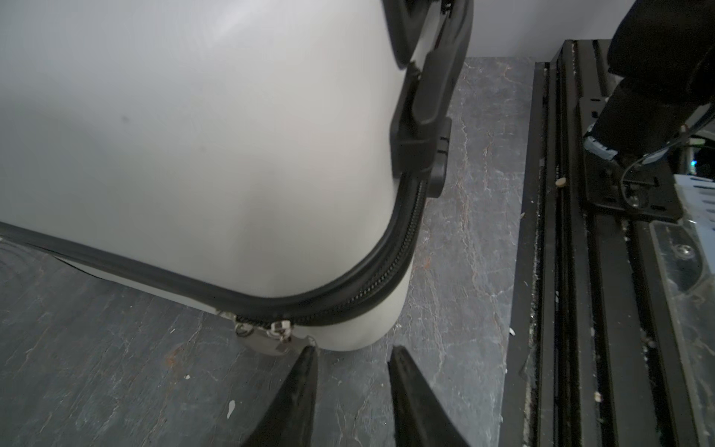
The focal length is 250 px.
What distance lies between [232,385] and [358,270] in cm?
19.2

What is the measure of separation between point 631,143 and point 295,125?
346 millimetres

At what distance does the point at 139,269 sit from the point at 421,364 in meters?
0.191

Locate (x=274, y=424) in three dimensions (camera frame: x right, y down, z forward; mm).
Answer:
(-20, 46, 61)

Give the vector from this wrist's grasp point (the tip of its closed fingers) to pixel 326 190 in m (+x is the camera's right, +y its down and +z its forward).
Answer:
(-0.008, -0.060, -0.024)

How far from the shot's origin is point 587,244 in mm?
234

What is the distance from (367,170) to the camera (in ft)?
0.262

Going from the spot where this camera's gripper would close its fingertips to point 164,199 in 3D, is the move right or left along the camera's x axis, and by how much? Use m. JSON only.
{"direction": "left", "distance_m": 0.053}

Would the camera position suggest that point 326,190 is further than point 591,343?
No

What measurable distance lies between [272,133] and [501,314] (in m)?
0.227

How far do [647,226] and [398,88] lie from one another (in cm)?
29.4

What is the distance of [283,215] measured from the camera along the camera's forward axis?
0.234 ft

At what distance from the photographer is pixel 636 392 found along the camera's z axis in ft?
0.547

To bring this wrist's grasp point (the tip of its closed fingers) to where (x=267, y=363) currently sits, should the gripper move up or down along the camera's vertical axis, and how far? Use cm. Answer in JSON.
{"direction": "down", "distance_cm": 6.2}

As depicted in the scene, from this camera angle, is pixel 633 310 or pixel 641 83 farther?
pixel 641 83

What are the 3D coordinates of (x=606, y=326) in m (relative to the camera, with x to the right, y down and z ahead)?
(0.191, 0.072, 0.190)

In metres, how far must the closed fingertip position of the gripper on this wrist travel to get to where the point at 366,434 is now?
0.121

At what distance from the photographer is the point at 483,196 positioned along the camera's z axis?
0.944 ft

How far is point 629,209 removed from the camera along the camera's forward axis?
23.2cm

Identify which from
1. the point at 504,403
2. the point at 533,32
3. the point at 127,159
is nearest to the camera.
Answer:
the point at 127,159

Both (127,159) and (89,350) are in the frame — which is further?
(89,350)

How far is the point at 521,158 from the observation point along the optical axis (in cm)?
31.3

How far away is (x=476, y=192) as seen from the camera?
29.2cm

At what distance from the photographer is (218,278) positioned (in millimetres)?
94

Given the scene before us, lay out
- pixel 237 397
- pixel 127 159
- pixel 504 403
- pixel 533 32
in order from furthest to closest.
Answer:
pixel 533 32
pixel 237 397
pixel 504 403
pixel 127 159

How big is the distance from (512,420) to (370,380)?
10.0 cm

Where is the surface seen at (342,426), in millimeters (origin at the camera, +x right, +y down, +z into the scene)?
(-9, 138, 182)
